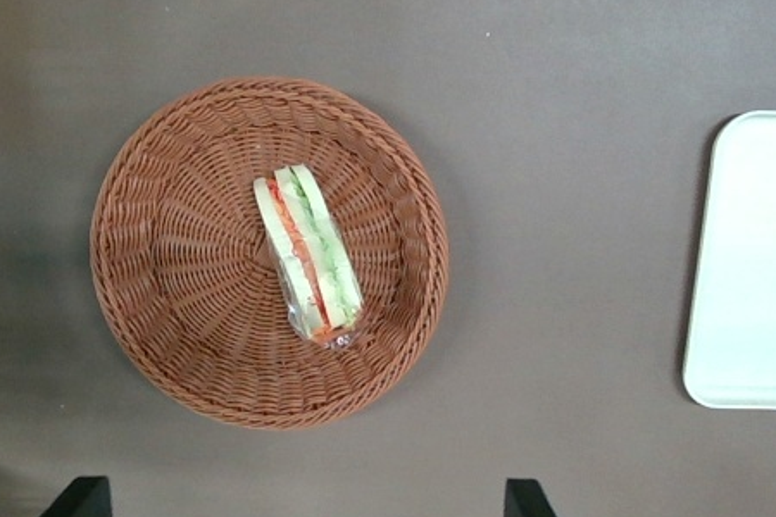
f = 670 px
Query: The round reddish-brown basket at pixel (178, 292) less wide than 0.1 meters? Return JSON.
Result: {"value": false}
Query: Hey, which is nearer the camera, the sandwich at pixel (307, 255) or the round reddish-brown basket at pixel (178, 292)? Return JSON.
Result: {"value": "sandwich"}
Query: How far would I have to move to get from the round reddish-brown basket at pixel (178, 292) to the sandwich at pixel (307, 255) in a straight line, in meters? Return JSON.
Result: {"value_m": 0.159}
